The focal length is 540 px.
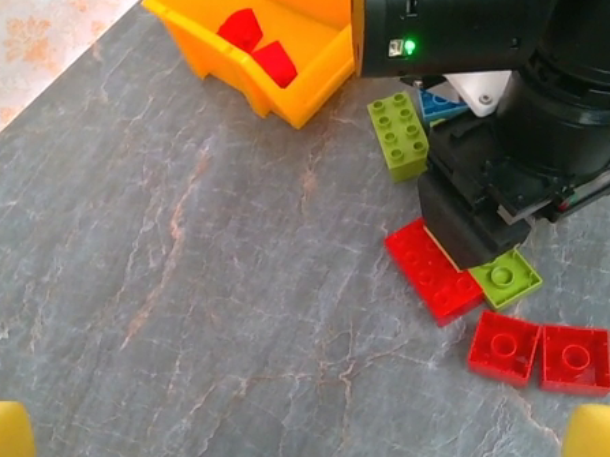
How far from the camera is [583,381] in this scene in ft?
0.920

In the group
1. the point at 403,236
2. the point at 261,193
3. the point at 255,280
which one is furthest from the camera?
the point at 261,193

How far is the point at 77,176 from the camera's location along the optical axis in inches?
19.33

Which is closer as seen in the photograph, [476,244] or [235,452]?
[476,244]

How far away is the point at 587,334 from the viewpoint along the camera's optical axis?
28.6 centimetres

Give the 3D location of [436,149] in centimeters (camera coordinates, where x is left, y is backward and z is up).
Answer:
(-6.6, -27.3, 4.0)

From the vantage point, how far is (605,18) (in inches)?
7.02

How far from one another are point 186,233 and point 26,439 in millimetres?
334

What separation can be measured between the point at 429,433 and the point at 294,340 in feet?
0.332

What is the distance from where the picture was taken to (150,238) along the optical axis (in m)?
0.431

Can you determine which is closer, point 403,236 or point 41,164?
point 403,236

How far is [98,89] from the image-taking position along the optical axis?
1.788ft

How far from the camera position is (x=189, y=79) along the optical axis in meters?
0.511

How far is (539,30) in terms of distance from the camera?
0.578ft

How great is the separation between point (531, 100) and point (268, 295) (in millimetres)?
219

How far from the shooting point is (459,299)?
1.043 feet

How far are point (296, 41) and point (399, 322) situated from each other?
11.09 inches

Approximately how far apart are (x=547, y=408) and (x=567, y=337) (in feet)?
0.133

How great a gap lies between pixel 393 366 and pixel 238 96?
279mm

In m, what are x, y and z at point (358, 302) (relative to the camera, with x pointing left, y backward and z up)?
(-0.035, -0.355, -0.049)

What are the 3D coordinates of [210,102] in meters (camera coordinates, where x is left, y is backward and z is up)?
(0.086, -0.487, 0.114)

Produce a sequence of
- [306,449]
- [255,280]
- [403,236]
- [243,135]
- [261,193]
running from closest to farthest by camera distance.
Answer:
[306,449], [403,236], [255,280], [261,193], [243,135]

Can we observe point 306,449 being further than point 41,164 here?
No
